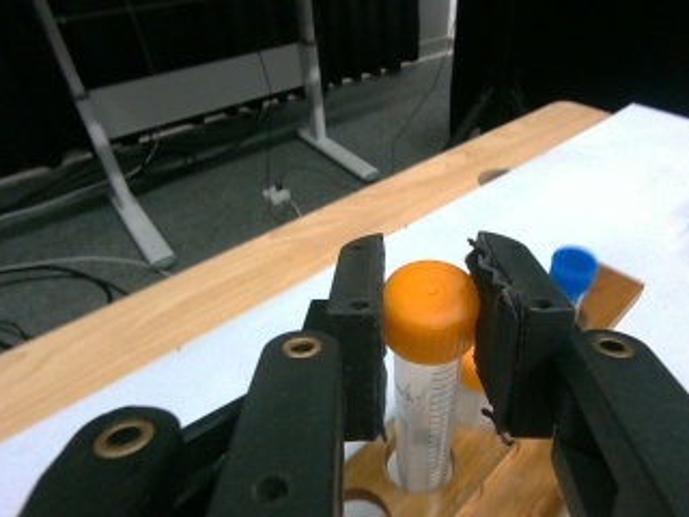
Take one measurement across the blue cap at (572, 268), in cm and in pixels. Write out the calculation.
Physical size ~ 1.7 cm
Edges: (555, 252), (589, 285)
Size in the image = sqrt((589 - 555)**2 + (285 - 252)**2) = 47 px
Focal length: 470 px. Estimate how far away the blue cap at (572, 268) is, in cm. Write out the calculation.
Distance = focal length * physical size / size in the image = 470 * 1.7 / 47 = 17.0 cm
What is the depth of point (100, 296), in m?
1.239
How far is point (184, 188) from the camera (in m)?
1.652
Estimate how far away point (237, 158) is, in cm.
181.1
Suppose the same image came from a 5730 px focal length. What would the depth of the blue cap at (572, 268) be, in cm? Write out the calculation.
Distance = focal length * physical size / size in the image = 5730 * 1.7 / 47 = 207.3 cm
